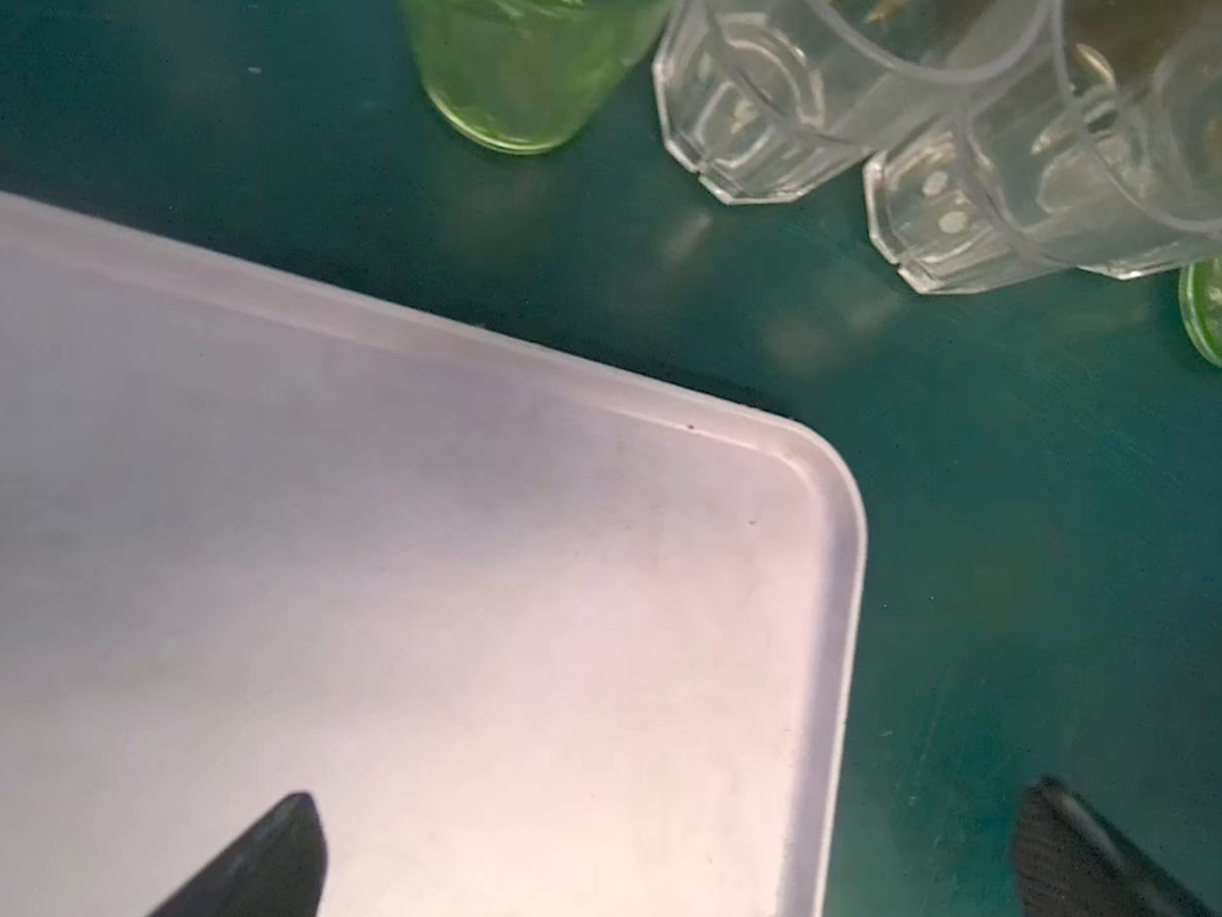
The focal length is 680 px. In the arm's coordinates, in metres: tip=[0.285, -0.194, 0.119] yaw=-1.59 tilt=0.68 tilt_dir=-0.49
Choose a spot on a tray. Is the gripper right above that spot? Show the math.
Tray: at (160, 532)
Going straight down, the gripper lands at: (530, 666)
Offset right in the picture ≈ -0.089 m
Offset up in the picture ≈ 0.035 m
Picture right, in the arm's axes = (cos(yaw), sin(yaw)) = (cos(-1.59), sin(-1.59)) = (-0.019, -1.000)
Picture up, in the arm's axes = (-sin(yaw), cos(yaw)) = (1.000, -0.019)
Move = offset right × picture right + offset up × picture up = -0.089 × (-0.019, -1.000) + 0.035 × (1.000, -0.019) = (0.037, 0.088) m
New position = tip + move = (0.285, -0.194) + (0.037, 0.088) = (0.322, -0.106) m
Distance to move = √(0.037² + 0.088²) = 0.095 m
Lined up (within 0.02 m)? 0.095 ≥ 0.02, so no
